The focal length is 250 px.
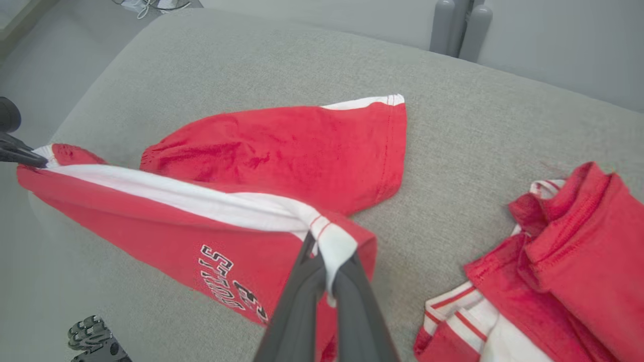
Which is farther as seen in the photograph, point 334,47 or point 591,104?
point 334,47

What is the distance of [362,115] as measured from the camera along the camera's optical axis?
0.25 metres

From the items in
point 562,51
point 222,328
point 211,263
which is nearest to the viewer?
point 211,263

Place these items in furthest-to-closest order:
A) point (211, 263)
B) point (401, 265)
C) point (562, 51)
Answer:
1. point (562, 51)
2. point (401, 265)
3. point (211, 263)

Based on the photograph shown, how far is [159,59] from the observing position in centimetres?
42.2

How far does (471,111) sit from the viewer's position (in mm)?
250

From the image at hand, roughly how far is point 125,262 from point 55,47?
89.26 inches

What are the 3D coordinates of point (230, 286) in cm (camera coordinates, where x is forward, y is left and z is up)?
(15.2, 5.6, -5.3)

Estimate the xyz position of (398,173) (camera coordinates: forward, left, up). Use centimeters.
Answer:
(21.9, -6.8, 2.4)

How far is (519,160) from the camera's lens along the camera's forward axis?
21.9 centimetres

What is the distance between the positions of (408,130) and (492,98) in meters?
0.10

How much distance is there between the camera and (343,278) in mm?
74

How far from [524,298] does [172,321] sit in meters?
0.31

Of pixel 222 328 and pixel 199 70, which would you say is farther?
pixel 199 70

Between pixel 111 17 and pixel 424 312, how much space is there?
232.5 cm

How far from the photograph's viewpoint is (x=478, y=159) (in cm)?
22.7

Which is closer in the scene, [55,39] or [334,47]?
[334,47]

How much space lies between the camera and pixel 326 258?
8.0cm

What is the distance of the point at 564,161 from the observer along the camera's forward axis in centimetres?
21.2

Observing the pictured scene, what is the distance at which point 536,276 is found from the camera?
5.66 inches

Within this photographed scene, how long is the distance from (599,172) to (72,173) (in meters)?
0.39

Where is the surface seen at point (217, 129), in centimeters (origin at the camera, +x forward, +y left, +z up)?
(27.6, 11.6, 7.9)

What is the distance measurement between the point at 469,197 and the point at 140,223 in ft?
0.85
